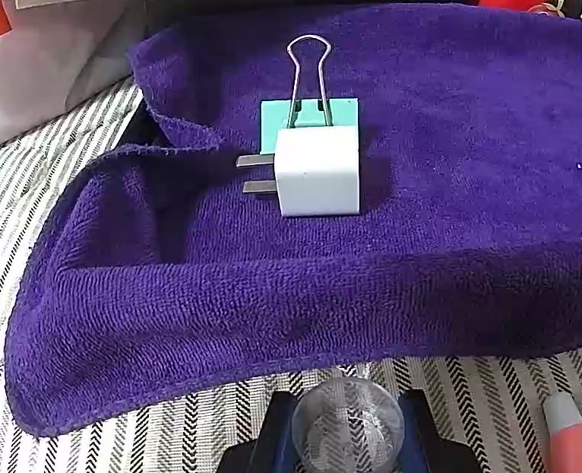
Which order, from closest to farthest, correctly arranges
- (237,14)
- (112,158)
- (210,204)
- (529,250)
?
(529,250), (112,158), (210,204), (237,14)

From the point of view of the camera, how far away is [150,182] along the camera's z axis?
162 mm

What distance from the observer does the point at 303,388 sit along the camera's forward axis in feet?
0.421

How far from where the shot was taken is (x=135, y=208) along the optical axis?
154 mm

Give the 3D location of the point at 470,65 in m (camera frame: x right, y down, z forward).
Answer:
(0.104, -0.105, 0.251)

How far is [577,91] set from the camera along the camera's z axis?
9.09 inches

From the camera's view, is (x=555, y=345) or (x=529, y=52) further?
(x=529, y=52)

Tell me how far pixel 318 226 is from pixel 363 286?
5.9cm

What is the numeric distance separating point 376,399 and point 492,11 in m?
0.245

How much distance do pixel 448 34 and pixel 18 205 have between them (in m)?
0.258

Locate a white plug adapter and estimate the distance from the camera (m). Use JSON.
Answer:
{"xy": [317, 171], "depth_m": 0.154}

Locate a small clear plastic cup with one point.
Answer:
(348, 436)

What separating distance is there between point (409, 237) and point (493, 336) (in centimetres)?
5.0

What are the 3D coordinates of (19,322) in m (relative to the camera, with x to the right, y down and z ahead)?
(-0.086, 0.024, 0.126)

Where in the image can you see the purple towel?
(430, 247)

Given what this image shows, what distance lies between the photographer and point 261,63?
0.827 feet

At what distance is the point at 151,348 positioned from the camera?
121mm

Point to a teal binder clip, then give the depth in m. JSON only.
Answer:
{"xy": [308, 106], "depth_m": 0.191}

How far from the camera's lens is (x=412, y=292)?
0.111m

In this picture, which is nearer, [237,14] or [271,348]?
[271,348]

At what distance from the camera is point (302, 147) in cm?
15.8
